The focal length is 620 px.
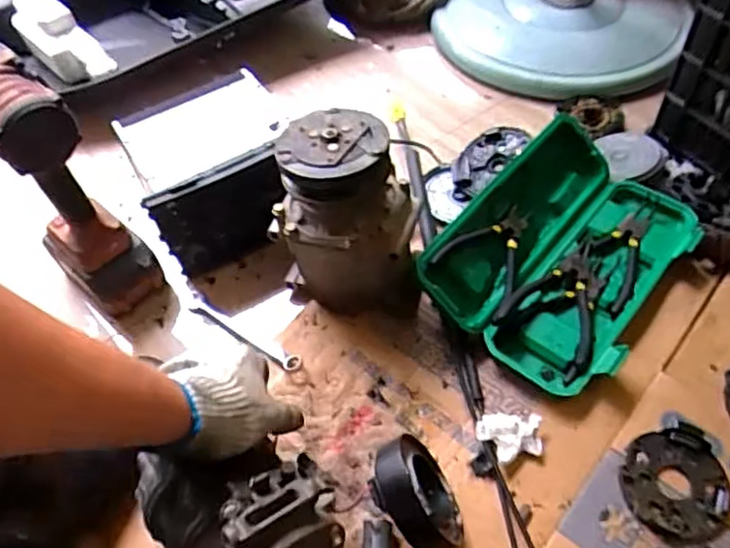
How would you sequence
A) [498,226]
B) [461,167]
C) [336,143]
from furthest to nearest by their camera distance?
[461,167], [498,226], [336,143]

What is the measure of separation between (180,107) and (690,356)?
64.4 cm

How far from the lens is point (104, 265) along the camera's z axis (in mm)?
639

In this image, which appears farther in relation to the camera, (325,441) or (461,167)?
(461,167)

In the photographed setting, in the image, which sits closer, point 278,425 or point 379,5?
point 278,425

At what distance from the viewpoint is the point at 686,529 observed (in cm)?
52.9

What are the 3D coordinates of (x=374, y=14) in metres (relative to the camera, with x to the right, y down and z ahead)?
(0.016, -0.463, 1.098)

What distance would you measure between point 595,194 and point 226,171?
17.39 inches

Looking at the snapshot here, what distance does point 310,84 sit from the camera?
95.2 centimetres

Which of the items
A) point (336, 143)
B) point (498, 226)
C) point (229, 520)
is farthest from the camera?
point (498, 226)

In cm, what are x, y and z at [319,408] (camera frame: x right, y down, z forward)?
(-4.6, 13.4, 61.7)

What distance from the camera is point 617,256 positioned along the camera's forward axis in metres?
0.696

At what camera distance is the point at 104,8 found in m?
1.015

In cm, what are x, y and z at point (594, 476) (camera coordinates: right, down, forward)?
(20.9, 18.4, 56.0)

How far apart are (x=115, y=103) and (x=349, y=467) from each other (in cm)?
60.6

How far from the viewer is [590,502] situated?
548mm

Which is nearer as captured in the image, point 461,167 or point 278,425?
point 278,425

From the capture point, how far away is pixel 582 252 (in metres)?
0.693

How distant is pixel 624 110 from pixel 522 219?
0.344 metres

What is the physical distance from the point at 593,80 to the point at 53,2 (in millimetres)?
797

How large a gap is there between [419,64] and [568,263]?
477mm

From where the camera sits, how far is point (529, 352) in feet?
2.064

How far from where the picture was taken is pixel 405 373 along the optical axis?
0.634m
